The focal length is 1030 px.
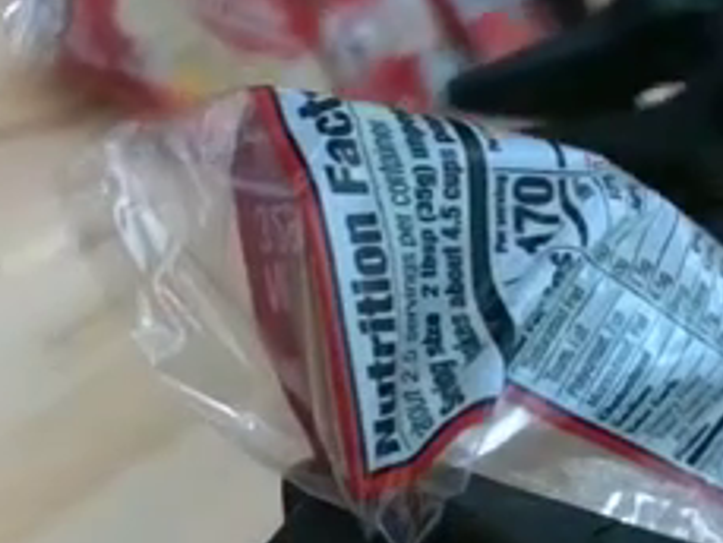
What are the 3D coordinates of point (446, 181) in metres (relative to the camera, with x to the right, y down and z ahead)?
(0.009, -0.010, 0.114)

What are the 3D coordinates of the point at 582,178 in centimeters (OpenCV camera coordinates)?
(2.5, -1.1, 12.2)

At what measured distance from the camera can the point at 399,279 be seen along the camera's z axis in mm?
107

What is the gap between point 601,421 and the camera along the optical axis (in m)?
0.116

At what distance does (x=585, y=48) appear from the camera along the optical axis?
0.364m

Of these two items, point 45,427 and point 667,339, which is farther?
point 45,427

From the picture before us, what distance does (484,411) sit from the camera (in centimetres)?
10.6

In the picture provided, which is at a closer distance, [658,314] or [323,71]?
[658,314]

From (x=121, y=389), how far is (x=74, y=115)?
0.114 metres

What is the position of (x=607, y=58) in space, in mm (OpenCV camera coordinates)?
(83, -73, 362)

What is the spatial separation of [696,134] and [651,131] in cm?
1.3

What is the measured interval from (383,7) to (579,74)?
0.788ft

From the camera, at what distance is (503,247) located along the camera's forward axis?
11.4 centimetres

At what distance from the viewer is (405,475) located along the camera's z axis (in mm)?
95

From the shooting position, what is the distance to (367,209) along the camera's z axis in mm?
109

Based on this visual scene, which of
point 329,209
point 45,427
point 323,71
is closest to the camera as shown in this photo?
point 329,209

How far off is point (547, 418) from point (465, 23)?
1.772 ft

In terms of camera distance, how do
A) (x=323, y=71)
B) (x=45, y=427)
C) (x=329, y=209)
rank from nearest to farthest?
(x=329, y=209)
(x=45, y=427)
(x=323, y=71)

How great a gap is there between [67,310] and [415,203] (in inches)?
11.45

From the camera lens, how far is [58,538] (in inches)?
13.38

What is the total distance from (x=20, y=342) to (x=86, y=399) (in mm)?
32

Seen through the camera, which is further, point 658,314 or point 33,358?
point 33,358

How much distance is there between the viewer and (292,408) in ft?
0.343
